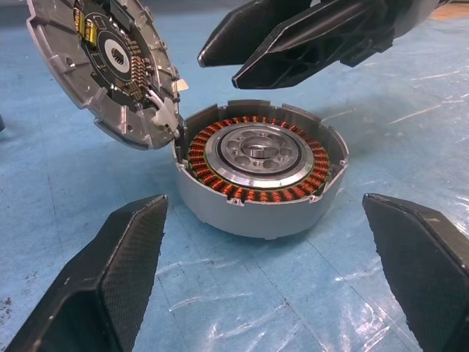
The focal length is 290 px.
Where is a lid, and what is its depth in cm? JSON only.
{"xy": [101, 48], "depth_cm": 12.6}
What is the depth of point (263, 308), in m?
0.126
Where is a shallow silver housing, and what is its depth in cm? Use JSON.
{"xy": [251, 219], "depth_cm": 13.1}
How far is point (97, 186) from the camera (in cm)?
17.8
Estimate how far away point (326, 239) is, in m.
0.155
